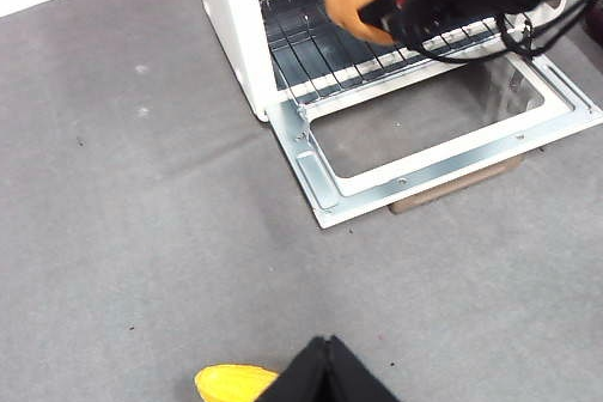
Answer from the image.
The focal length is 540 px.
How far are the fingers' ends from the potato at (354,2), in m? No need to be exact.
0.44 metres.
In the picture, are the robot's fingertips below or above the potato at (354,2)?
Below.
